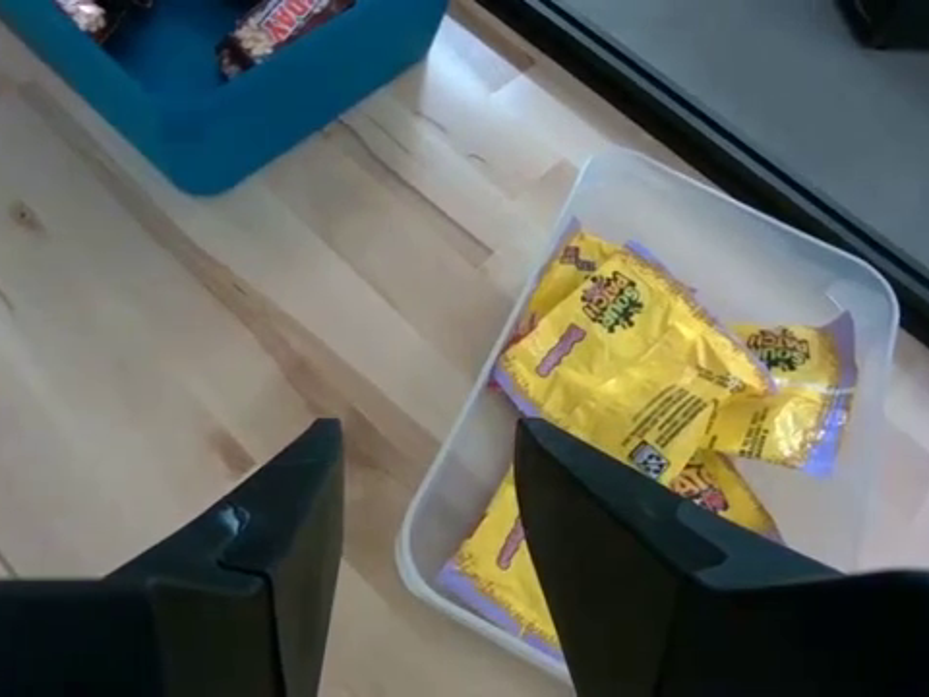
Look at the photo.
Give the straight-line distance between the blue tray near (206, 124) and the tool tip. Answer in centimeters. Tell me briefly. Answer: Estimated at 19 centimetres.
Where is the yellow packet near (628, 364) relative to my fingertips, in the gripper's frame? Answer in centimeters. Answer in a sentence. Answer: Move the gripper 8 centimetres to the right, 4 centimetres down and 13 centimetres forward.
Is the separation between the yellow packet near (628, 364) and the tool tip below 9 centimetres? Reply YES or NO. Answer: NO.
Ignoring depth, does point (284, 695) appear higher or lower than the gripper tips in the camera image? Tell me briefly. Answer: Point (284, 695) is lower in the camera image.
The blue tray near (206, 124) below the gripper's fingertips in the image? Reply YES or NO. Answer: NO.
